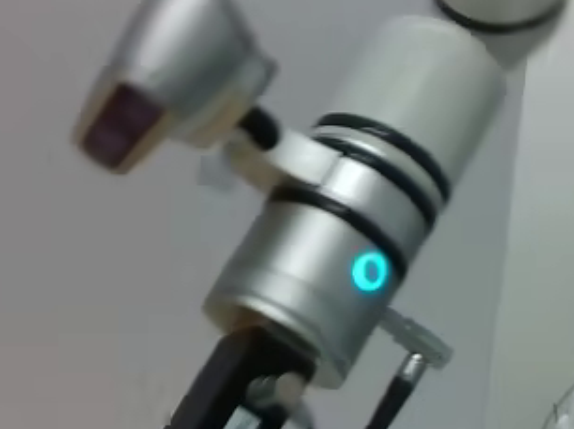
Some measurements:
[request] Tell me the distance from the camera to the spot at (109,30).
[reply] 81.3 centimetres
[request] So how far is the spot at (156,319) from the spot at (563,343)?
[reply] 171.3 centimetres
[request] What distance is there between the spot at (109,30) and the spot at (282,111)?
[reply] 13.5 centimetres
